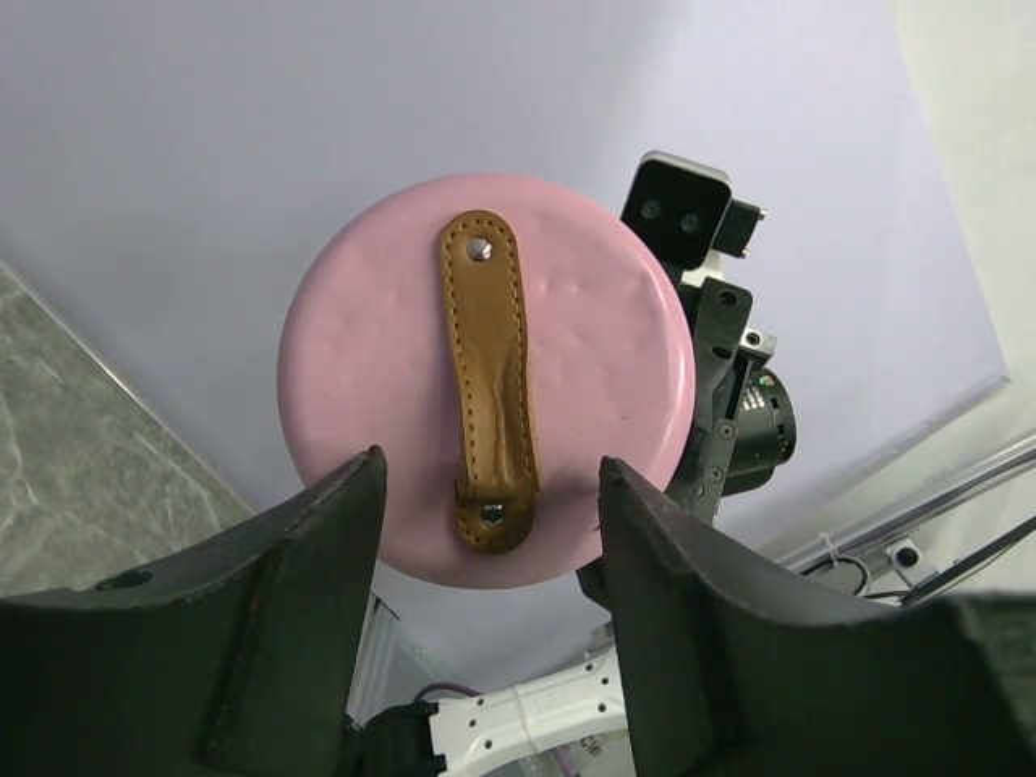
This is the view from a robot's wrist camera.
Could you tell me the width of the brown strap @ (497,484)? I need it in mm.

16 mm

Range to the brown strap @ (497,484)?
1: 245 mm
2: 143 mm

2

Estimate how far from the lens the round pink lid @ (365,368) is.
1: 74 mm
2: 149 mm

2

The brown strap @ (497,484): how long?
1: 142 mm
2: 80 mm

2

